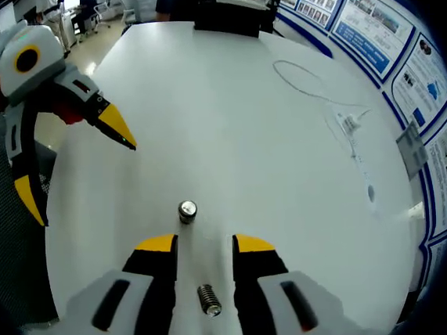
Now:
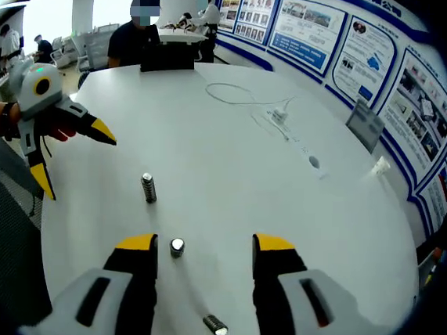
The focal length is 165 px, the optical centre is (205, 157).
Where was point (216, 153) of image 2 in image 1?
[281, 163]
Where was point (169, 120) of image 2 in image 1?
[227, 98]
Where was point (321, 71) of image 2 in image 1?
[381, 76]
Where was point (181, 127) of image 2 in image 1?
[241, 112]
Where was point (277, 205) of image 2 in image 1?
[327, 246]
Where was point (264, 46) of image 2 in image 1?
[327, 31]
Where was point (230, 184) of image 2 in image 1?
[290, 212]
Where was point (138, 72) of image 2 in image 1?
[192, 30]
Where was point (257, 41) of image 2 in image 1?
[319, 24]
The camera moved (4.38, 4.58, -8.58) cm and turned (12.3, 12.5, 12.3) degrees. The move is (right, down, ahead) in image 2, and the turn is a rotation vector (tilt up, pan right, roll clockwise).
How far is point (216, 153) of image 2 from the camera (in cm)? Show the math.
Match in image 1: (281, 163)
Lens distortion: too large to triangulate
Estimated depth ≈ 31.9 cm
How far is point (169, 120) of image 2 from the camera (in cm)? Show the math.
Match in image 1: (227, 98)
Lens distortion: small
With the camera's turn undone = (227, 98) rotated by (-12.3, -12.5, -12.3) degrees = (182, 136)
Parallax in y = 136 − 120 = 16 px
Pixels from centre = 136 − 157 = -21 px
Depth = (focal length × move down − pixels from centre × move ahead) ÷ parallax = (165 × 4.58 − (-21) × (-8.58)) ÷ 16 = (755.7 − 180.18) ÷ 16 = 575.52 ÷ 16 = 36.0 cm
